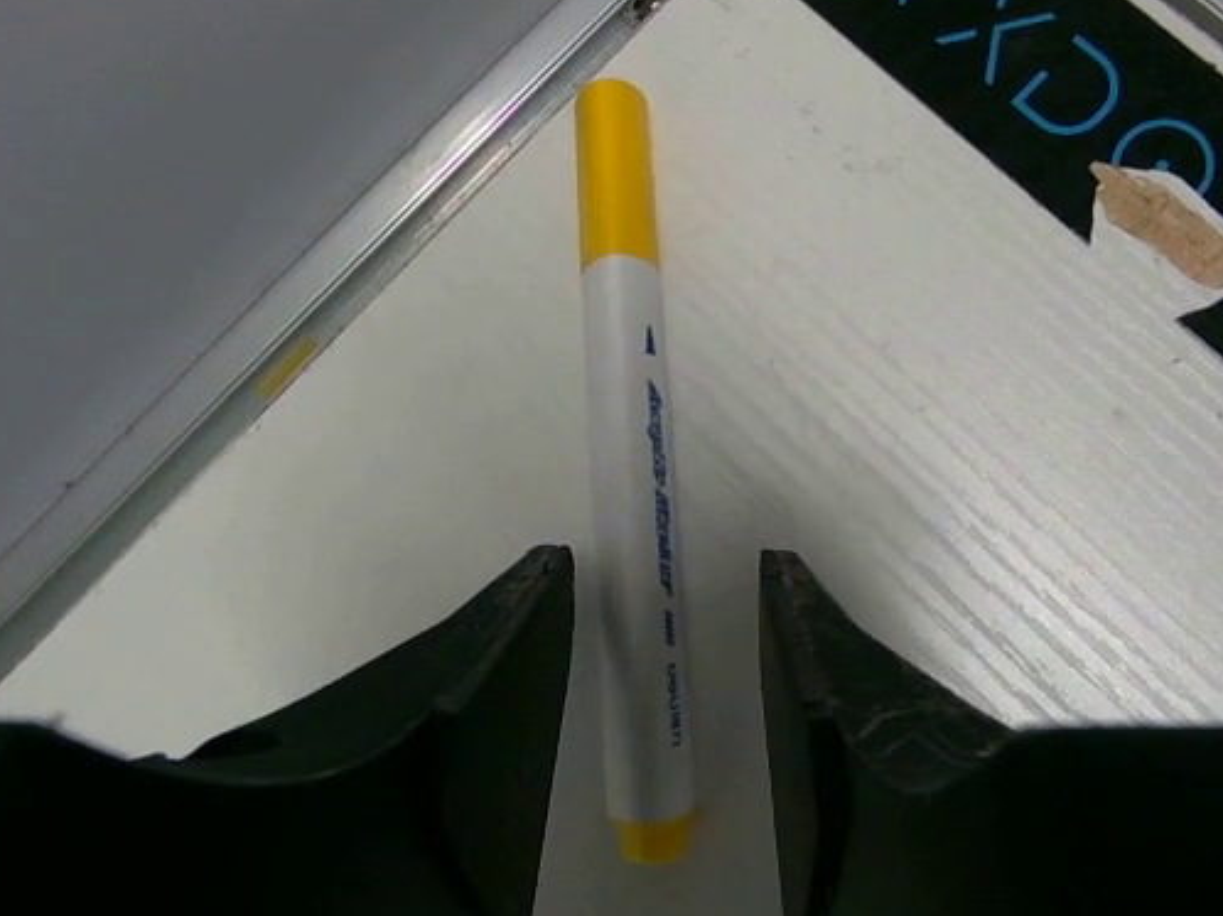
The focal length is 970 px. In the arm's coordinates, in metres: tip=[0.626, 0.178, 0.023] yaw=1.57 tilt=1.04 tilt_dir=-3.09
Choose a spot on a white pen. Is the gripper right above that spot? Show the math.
White pen: at (634, 516)
Going straight down, the gripper lands at: (665, 573)
Gap right in the image: about -0.005 m
Gap up in the image: about 0.009 m
Image right, in the arm's axes = (cos(yaw), sin(yaw)) = (cos(1.57), sin(1.57)) = (0.001, 1.000)
Image up, in the arm's axes = (-sin(yaw), cos(yaw)) = (-1.000, 0.001)
Move = gap right * image right + gap up * image up = -0.005 * (0.001, 1.000) + 0.009 * (-1.000, 0.001) = (-0.009, -0.005) m
Target = tip + move = (0.626, 0.178) + (-0.009, -0.005) = (0.617, 0.173) m
Distance to move = sqrt((-0.009)^2 + (-0.005)^2) = 0.010 m
Lined up (within 0.02 m)? 0.010 < 0.02, so yes
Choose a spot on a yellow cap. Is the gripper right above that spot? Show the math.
Yellow cap: at (612, 111)
Going straight down, the gripper lands at: (665, 573)
Gap right in the image: about -0.009 m
Gap up in the image: about 0.076 m
Image right, in the arm's axes = (cos(yaw), sin(yaw)) = (cos(1.57), sin(1.57)) = (0.001, 1.000)
Image up, in the arm's axes = (-sin(yaw), cos(yaw)) = (-1.000, 0.001)
Move = gap right * image right + gap up * image up = -0.009 * (0.001, 1.000) + 0.076 * (-1.000, 0.001) = (-0.076, -0.009) m
Target = tip + move = (0.626, 0.178) + (-0.076, -0.009) = (0.550, 0.169) m
Distance to move = sqrt((-0.076)^2 + (-0.009)^2) = 0.077 m
Lined up (within 0.02 m)? 0.077 >= 0.02, so no
